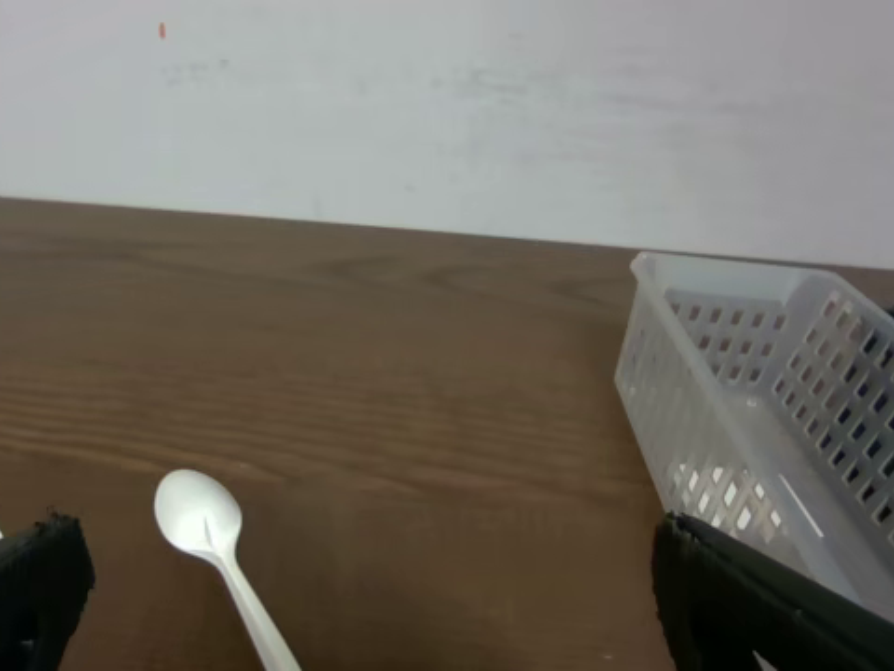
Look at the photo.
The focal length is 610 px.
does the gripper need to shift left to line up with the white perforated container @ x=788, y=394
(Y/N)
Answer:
N
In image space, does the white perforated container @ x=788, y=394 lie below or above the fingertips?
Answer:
above
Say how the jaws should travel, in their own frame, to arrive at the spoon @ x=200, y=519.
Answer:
left 7.7cm, then down 13.3cm, then forward 14.9cm
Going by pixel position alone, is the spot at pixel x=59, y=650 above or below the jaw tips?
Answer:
below
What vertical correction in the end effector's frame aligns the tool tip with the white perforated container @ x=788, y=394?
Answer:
down 13.0cm
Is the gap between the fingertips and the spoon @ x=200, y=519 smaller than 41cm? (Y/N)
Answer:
Y
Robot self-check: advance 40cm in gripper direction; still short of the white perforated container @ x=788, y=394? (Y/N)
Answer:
N
